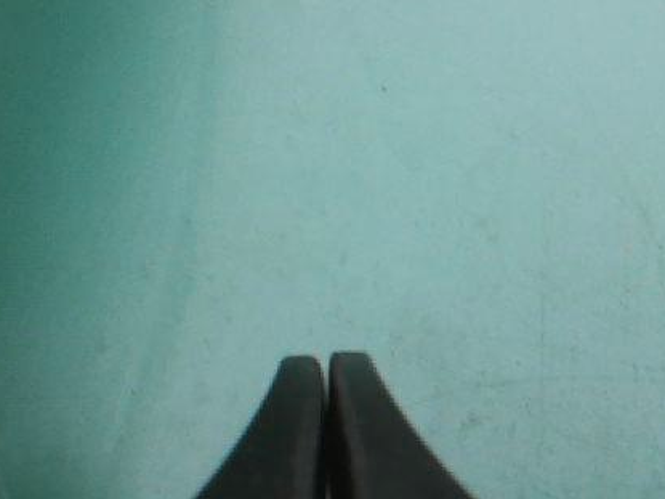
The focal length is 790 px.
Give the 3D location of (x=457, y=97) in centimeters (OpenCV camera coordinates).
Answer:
(5.8, -7.1, 36.6)

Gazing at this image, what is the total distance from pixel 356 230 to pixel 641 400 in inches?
5.72

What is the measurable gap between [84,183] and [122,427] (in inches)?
3.42

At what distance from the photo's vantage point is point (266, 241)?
30.5cm

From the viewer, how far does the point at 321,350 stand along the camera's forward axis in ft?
0.98

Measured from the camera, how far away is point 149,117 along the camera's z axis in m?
0.30

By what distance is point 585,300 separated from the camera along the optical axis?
1.168 feet

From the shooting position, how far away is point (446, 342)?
1.056 ft

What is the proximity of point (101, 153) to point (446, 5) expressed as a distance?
18.8cm

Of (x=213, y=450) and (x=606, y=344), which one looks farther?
(x=606, y=344)

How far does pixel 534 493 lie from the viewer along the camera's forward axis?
0.32m

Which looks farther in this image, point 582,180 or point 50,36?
point 582,180

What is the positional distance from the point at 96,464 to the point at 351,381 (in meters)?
0.18

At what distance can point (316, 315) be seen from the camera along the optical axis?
0.30m

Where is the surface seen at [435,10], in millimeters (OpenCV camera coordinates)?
(49, -115, 378)

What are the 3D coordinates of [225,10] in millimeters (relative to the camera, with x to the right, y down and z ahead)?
(-46, -101, 331)

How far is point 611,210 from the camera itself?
1.243 ft

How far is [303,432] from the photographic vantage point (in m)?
0.09

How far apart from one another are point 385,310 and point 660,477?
137mm

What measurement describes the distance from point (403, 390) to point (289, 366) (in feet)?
0.66

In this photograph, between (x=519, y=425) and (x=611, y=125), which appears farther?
(x=611, y=125)
